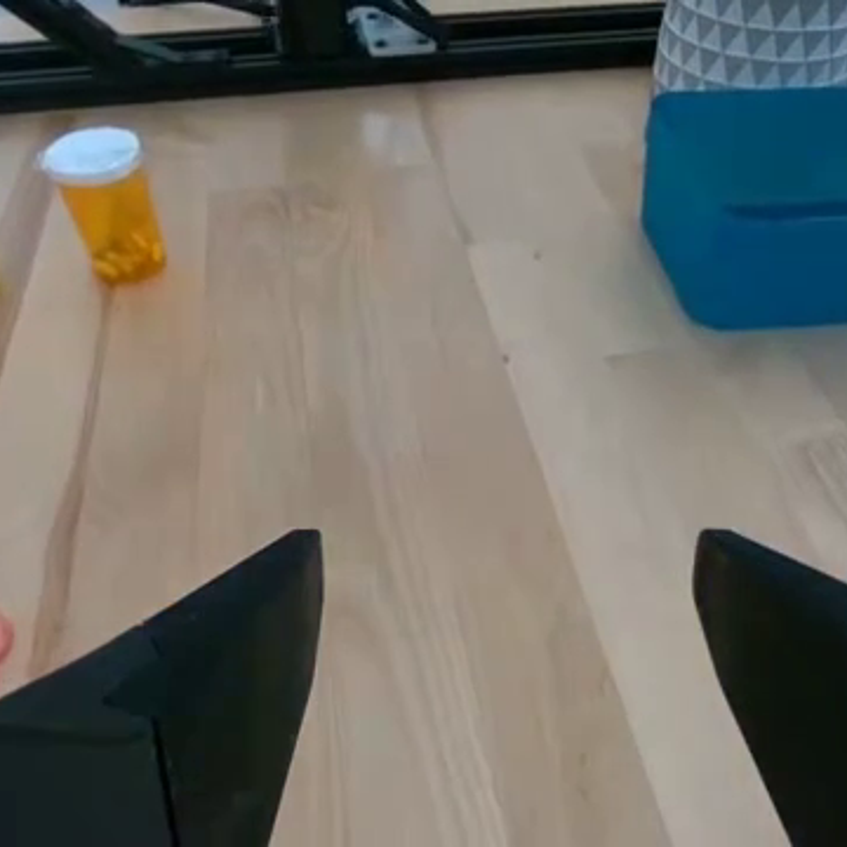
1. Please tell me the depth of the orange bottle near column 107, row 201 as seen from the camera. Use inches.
Roughly 14.4 inches from the viewpoint.
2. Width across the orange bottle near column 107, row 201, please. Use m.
About 0.039 metres, judging by the image.
